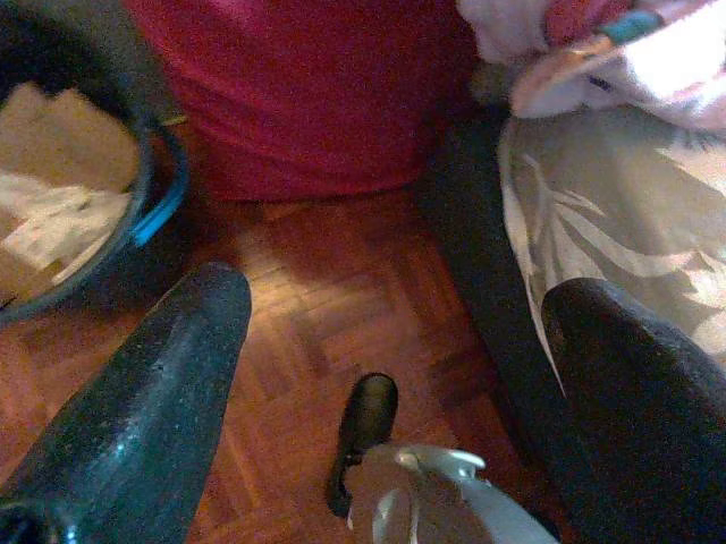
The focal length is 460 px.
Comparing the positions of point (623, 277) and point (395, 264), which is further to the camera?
point (395, 264)

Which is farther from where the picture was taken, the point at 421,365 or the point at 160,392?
the point at 421,365

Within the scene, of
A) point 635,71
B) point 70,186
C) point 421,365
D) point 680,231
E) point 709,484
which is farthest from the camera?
point 421,365

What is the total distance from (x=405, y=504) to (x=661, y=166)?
0.965 ft

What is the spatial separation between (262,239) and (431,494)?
1.649ft

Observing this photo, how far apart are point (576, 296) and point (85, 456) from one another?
8.6cm

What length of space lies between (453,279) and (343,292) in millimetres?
171

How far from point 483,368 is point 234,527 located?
409 mm

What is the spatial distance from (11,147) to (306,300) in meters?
0.391

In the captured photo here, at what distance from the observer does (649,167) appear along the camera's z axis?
1.094ft

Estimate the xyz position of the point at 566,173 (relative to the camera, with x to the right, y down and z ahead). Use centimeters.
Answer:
(17.4, -8.9, 40.0)

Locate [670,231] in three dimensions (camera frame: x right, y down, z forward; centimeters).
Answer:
(22.0, -3.2, 33.1)

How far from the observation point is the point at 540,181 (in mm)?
436

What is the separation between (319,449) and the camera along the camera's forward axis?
64.2cm

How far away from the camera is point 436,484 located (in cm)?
26.8

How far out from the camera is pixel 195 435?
71 mm

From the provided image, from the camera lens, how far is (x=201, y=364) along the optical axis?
0.072 metres

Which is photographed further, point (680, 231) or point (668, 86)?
point (680, 231)

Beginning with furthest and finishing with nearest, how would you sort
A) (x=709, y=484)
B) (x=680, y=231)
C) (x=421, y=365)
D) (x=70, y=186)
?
1. (x=421, y=365)
2. (x=70, y=186)
3. (x=680, y=231)
4. (x=709, y=484)

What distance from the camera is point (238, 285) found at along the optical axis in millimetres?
93

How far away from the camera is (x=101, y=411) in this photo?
58 millimetres

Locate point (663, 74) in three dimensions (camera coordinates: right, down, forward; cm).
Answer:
(17.6, -12.0, 27.2)

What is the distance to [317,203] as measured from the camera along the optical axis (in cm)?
71.5
